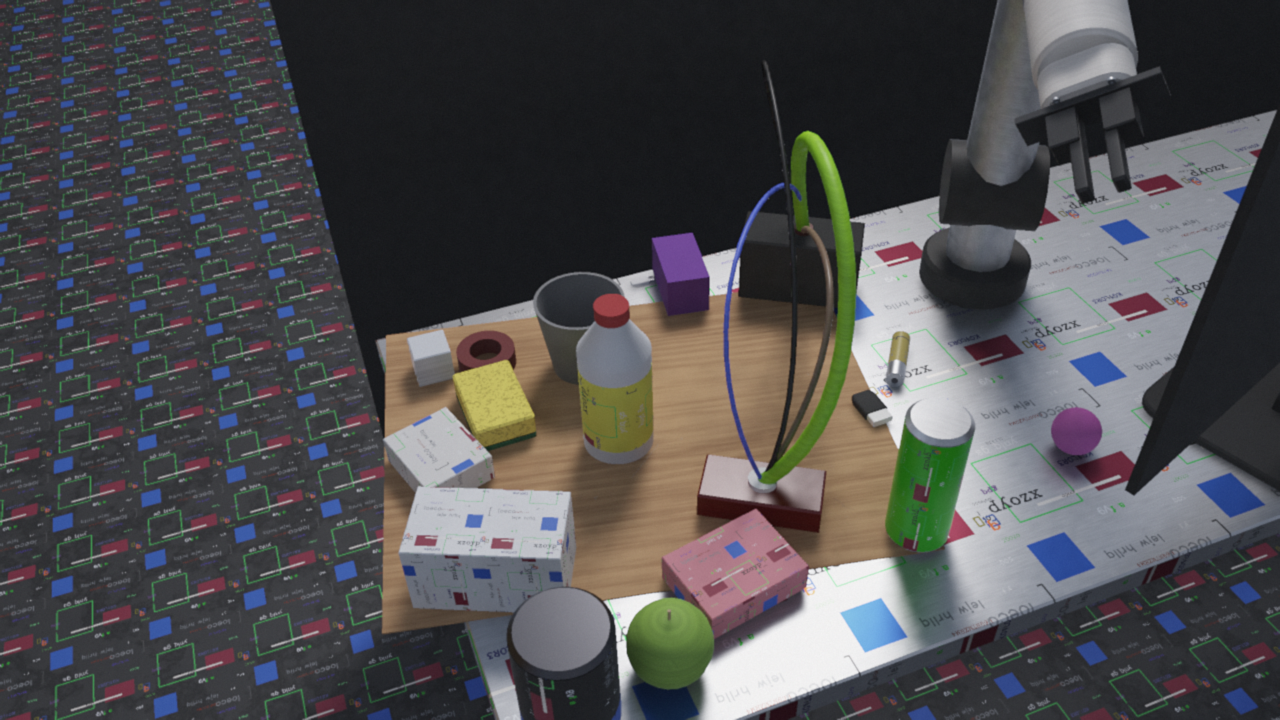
Camera-wise, the box at x=439, y=454 or the can at x=565, y=657, which is closer? -> the can
How far away does the spot at x=15, y=81 sit from the point where this was shot, in centimeters? -> 329.5 centimeters
I want to know how far the spot at x=17, y=427 is from the camera. Measure in centimeters. -> 218.4 centimeters
What is the depth value of the plug at x=871, y=407, in centimeters? -> 102.8 centimeters
depth from camera for the spot at x=390, y=155
Measure in centimeters. -> 132.1 centimeters
If you measured from the camera, would the spot at x=147, y=470 or the spot at x=605, y=439 be closer? -> the spot at x=605, y=439
Estimate the distance from the camera to the spot at x=705, y=429. Measure in centimeters. -> 102.6 centimeters
